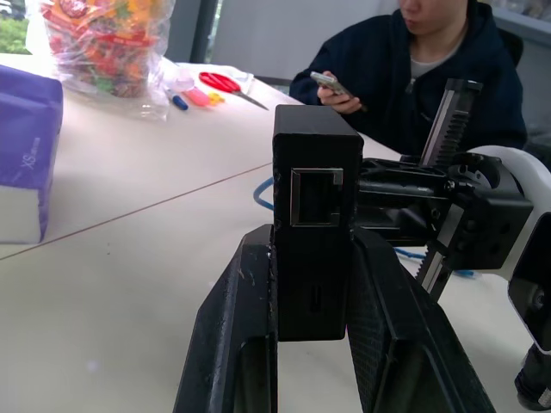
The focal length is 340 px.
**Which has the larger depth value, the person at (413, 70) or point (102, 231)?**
Depth comparison of the person at (413, 70) and point (102, 231): the farther is the person at (413, 70).

